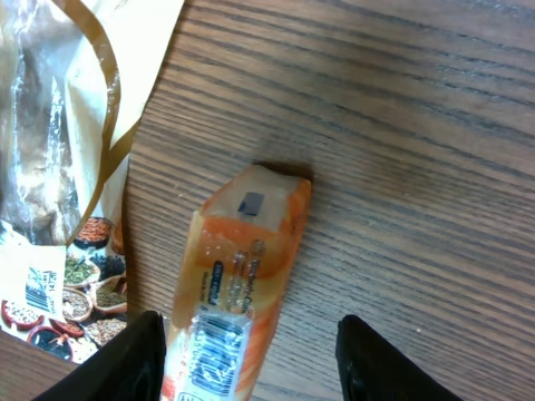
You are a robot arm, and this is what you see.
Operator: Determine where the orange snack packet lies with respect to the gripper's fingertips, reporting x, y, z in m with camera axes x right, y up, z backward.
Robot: (-0.001, 0.030, 0.004)
